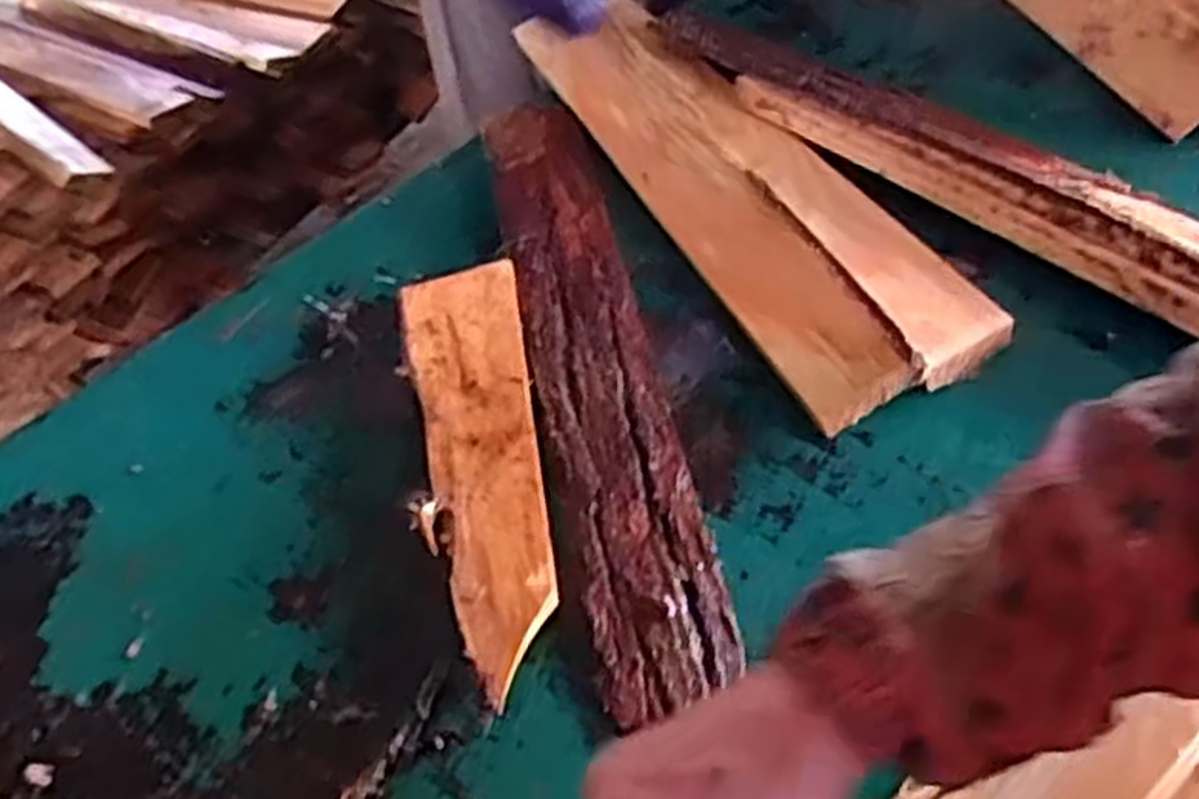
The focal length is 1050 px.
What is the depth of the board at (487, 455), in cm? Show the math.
Opposite edges: (436, 278), (501, 710)
Actual span: about 24.9 cm
Span in pixels = sqrt((501 - 436)^2 + (710 - 278)^2) = 437 px
Distance = focal length * actual span / span in pixels = 1050 * 24.9 / 437 = 59.8 cm
